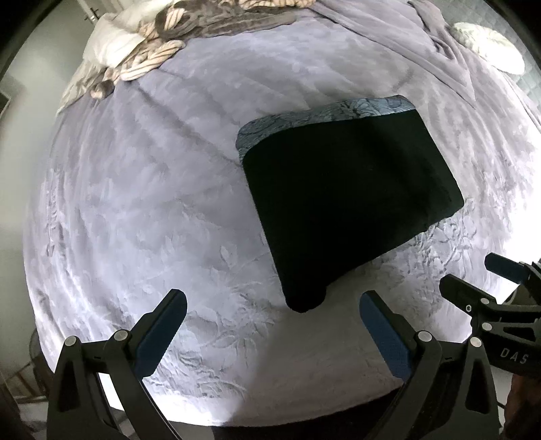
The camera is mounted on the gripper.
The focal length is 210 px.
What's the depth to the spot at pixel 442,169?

Its depth is about 208 mm.

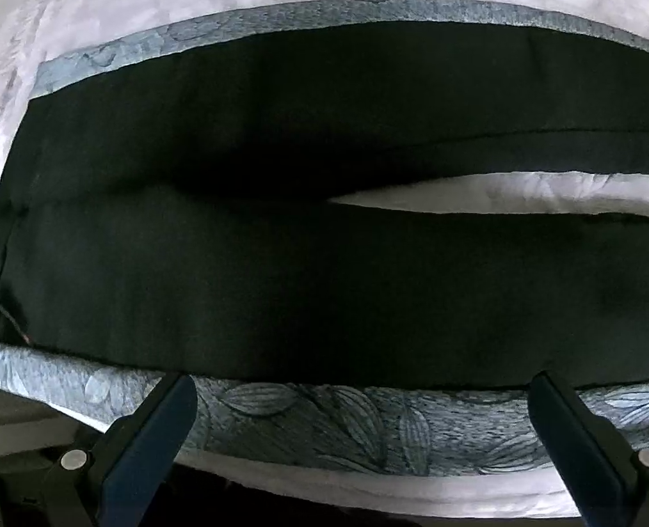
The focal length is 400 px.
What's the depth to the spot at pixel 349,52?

Its depth is about 303 mm.

